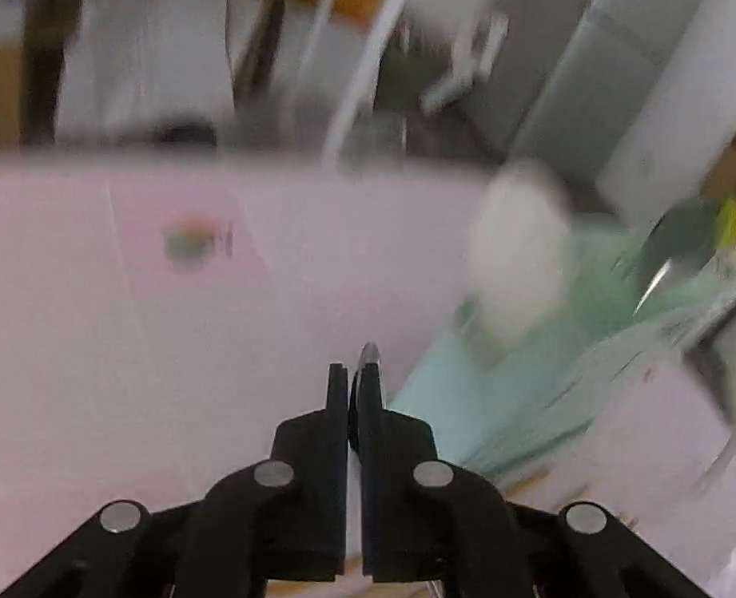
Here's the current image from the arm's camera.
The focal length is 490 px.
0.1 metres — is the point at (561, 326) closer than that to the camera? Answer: No
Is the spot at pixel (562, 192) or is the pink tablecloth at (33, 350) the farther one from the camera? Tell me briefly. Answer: The spot at pixel (562, 192).
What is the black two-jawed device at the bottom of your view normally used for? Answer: Gripping and holding objects
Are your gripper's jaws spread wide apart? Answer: No, they're close together.
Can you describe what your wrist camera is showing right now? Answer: My black gripper is in front of a pale pink surface, with its jaws close together and something thin and shiny at their tips. To the right there are mint green and light blue items and a blurry white rounded object. The background is cluttered and out of focus, with white and grey shapes.
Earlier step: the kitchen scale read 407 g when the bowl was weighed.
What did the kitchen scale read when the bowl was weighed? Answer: 407 g
